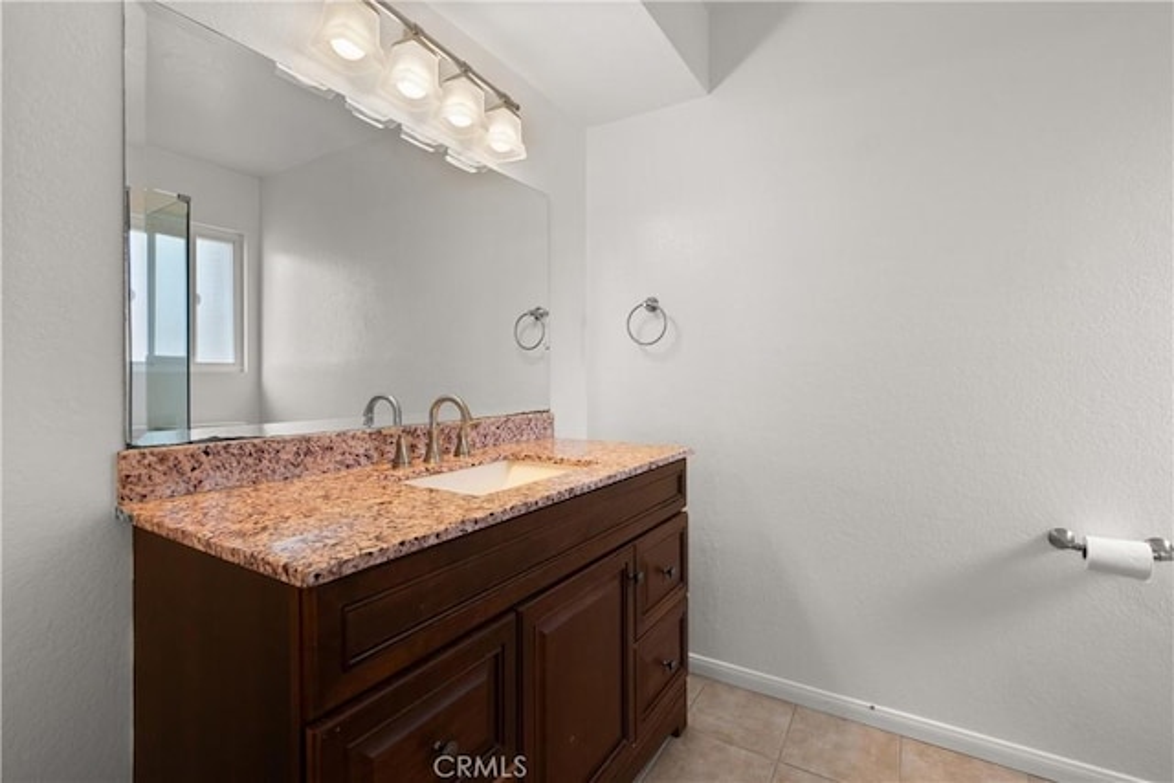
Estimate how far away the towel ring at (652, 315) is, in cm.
206.8
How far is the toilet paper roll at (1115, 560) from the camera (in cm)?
131.4
